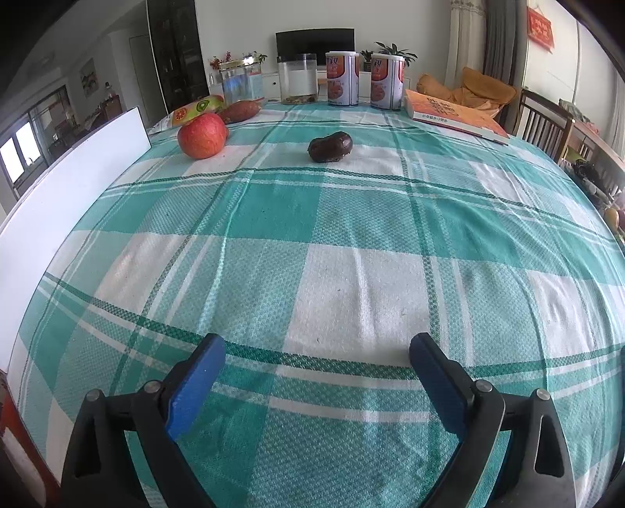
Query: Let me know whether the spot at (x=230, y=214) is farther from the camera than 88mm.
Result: yes
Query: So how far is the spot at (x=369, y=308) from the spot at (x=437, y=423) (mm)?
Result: roughly 71mm
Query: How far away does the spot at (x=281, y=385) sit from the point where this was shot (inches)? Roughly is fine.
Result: roughly 4in
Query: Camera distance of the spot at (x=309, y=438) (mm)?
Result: roughly 86mm
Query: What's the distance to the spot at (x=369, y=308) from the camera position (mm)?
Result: roughly 127mm
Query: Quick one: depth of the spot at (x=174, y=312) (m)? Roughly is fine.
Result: roughly 0.13m
